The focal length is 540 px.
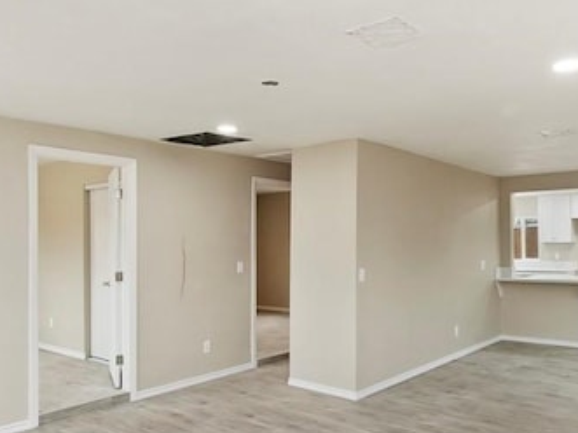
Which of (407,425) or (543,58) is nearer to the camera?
(543,58)

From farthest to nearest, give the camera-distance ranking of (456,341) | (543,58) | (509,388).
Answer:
(456,341) → (509,388) → (543,58)

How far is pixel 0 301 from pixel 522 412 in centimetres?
418

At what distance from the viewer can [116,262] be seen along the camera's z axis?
5.16 meters

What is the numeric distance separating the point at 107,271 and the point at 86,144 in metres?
1.93

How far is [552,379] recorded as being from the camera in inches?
206

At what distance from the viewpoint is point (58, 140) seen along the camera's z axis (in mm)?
4551

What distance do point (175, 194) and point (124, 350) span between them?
4.96 ft

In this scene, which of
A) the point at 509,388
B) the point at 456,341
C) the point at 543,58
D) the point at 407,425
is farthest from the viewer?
the point at 456,341

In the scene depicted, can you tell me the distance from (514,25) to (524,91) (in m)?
1.13

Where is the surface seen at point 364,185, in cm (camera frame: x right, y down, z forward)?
(71, -28, 490)

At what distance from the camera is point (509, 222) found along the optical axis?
7512 millimetres

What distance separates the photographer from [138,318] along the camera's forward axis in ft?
16.5

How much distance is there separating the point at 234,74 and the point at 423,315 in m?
3.67

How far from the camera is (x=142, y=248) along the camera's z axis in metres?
5.09

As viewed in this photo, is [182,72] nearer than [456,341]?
Yes

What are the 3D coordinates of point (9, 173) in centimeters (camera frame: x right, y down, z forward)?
(-206, -31, 428)

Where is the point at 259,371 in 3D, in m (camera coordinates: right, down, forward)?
(-0.30, 1.70, 5.93)

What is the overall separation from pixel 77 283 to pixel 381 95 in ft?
15.2

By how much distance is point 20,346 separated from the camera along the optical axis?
4314 mm

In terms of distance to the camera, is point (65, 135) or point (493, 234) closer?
point (65, 135)

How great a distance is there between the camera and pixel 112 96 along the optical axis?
3.63m

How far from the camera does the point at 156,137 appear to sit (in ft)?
16.3
